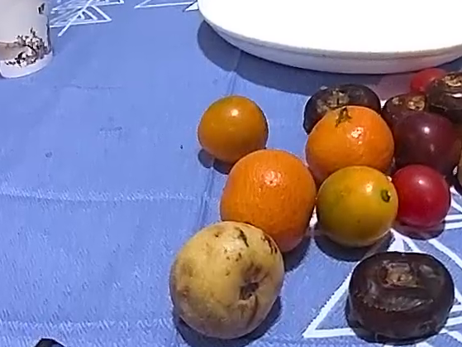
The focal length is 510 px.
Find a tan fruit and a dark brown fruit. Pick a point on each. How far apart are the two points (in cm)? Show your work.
Tan fruit: pixel (226, 279), depth ≈ 18.1 cm
Dark brown fruit: pixel (401, 294), depth ≈ 19.3 cm
Gap in the image plane ≈ 6.7 cm
Depth gap = 19.3 − 18.1 = 1.2 cm
Total distance = √(gap in the image plane² + depth gap²) = √(6.7² + 1.2²) = 6.8 cm
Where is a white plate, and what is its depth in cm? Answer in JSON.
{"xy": [327, 14], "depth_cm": 44.6}
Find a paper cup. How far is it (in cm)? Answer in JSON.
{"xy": [10, 2], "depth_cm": 34.6}
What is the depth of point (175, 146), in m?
0.30
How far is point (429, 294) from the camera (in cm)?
19.2
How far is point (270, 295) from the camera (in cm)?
19.6
